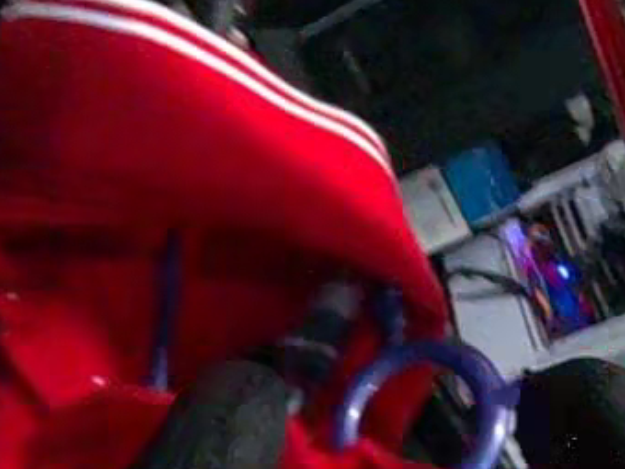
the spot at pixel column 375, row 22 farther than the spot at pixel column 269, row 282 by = 466 mm.
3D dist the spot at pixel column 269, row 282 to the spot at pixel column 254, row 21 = 515 mm.
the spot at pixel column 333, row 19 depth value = 640 mm.
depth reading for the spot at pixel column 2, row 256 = 165 mm.
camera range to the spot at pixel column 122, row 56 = 158 mm.
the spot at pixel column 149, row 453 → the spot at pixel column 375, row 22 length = 601 mm.
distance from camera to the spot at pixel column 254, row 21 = 650 mm.
